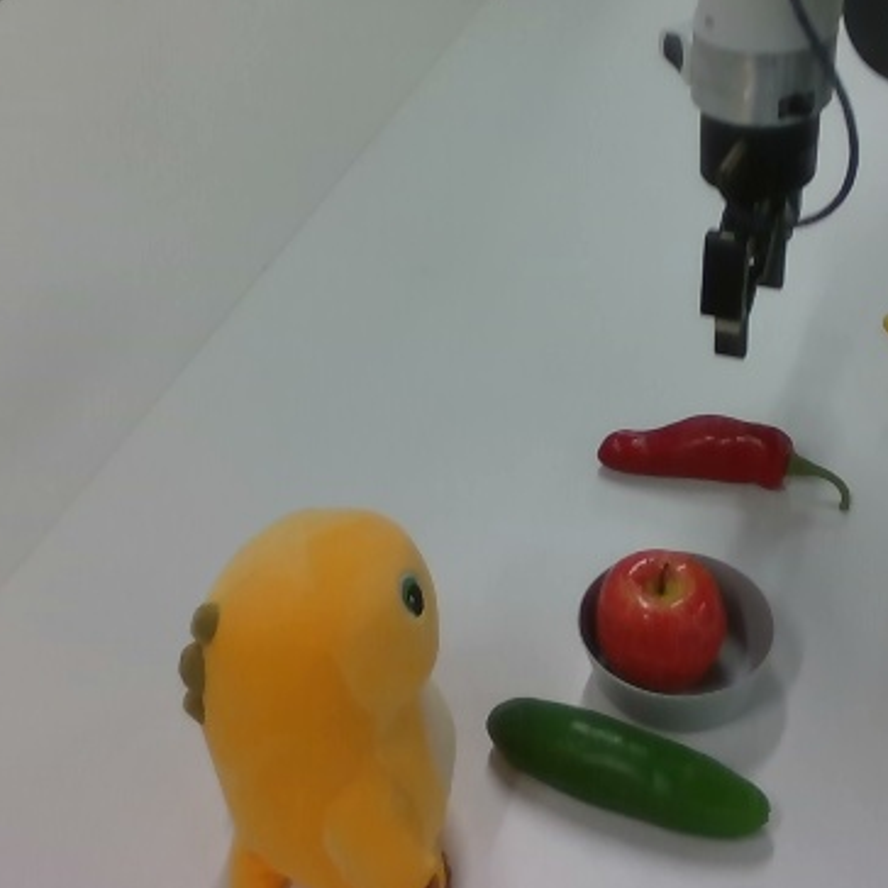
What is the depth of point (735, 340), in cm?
97.6
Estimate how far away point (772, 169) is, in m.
0.924
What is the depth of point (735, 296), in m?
0.938
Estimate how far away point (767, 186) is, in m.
0.931
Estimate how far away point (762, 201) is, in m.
0.936
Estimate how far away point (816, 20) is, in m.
0.874
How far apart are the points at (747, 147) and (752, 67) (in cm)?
6.1
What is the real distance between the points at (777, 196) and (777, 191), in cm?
0.4
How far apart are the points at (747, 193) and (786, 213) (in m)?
0.060
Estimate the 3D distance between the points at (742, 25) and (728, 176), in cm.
10.5
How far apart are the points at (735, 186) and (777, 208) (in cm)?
6.0
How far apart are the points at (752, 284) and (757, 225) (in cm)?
3.9
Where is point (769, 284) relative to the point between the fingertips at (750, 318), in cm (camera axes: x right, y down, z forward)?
2.0, -2.4, 3.0
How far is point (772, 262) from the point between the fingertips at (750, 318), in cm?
4.8
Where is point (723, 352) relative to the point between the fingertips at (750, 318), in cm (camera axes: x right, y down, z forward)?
-2.6, 2.3, -4.4
